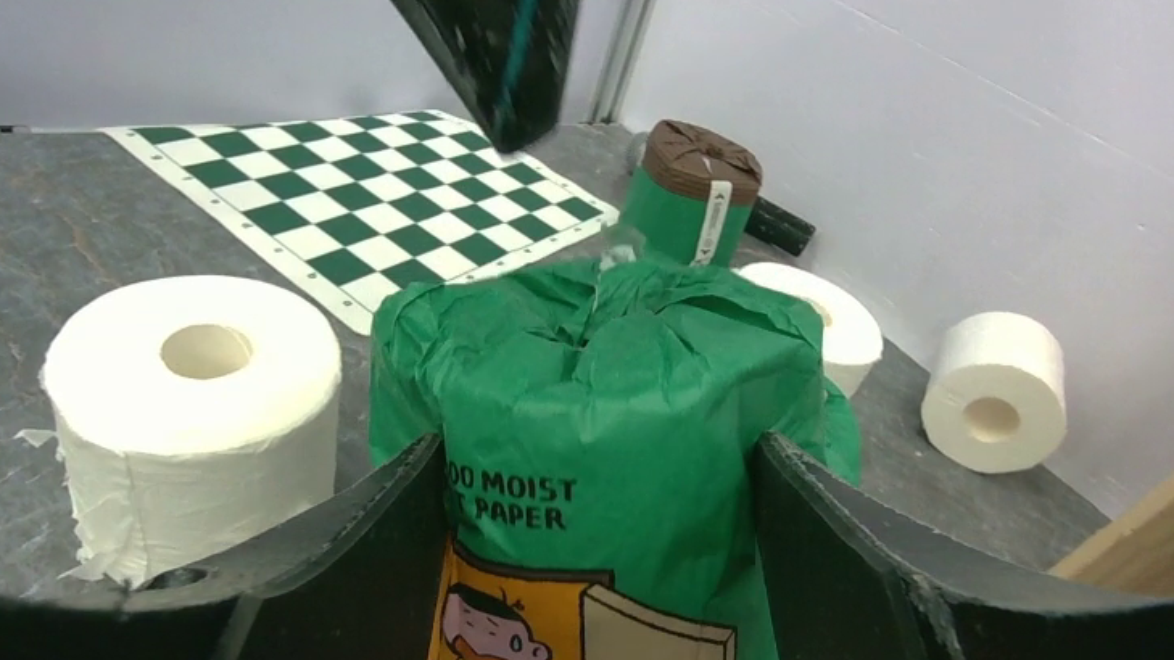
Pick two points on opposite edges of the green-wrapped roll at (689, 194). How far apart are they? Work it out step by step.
Actual span ≈ 10.7 cm
Edge pixels: (635, 173), (747, 218)
Span in the image = sqrt((747 - 635)^2 + (218 - 173)^2) = 121 px
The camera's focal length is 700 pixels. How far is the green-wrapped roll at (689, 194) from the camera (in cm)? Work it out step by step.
Depth = focal length * actual span / span in the image = 700 * 10.7 / 121 = 61.9 cm
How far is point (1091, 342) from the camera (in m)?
0.597
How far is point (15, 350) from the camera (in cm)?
38.1
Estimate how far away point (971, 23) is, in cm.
61.3
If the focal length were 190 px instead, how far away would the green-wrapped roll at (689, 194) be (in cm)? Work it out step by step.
Depth = focal length * actual span / span in the image = 190 * 10.7 / 121 = 16.8 cm
